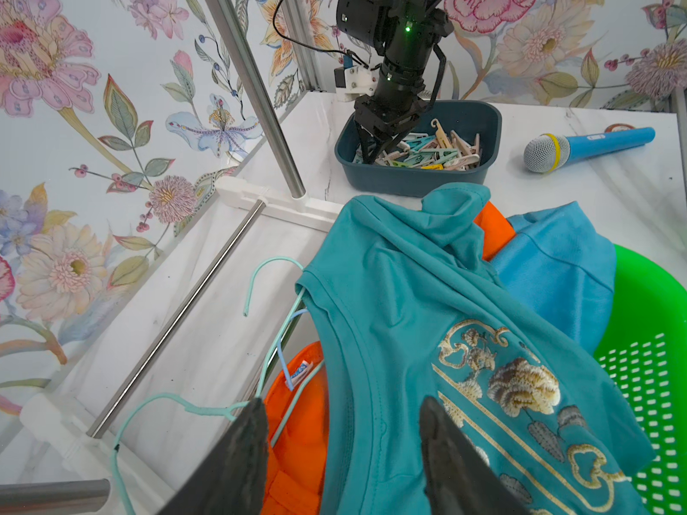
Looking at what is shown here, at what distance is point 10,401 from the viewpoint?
0.414 meters

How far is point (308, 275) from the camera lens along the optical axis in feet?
0.840

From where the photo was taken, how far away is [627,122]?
0.452 meters

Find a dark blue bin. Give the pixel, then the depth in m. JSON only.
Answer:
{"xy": [408, 182], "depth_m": 0.430}

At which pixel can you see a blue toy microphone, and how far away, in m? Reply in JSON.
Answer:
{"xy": [592, 143], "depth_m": 0.407}

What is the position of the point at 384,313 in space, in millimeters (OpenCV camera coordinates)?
(34, 43, 239)

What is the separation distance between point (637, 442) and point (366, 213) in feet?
0.797

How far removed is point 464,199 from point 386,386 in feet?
0.554

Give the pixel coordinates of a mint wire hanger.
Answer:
(268,263)

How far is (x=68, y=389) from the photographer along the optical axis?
16.12 inches

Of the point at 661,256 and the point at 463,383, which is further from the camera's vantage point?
the point at 661,256

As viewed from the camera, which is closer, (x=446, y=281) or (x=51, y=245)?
(x=446, y=281)

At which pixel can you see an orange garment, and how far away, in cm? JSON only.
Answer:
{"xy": [296, 424], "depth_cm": 22.2}

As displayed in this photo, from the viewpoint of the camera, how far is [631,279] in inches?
9.57

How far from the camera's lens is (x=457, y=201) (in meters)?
0.269

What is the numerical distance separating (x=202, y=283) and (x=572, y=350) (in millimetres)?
423

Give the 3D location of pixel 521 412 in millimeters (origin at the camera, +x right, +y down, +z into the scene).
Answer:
(115, 93, 188)

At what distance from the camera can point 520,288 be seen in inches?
9.70

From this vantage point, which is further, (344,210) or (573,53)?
(573,53)

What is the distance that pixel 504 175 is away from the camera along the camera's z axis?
0.447 m

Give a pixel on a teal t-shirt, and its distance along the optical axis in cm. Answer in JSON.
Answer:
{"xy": [405, 312], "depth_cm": 23.7}

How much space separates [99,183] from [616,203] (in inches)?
29.46
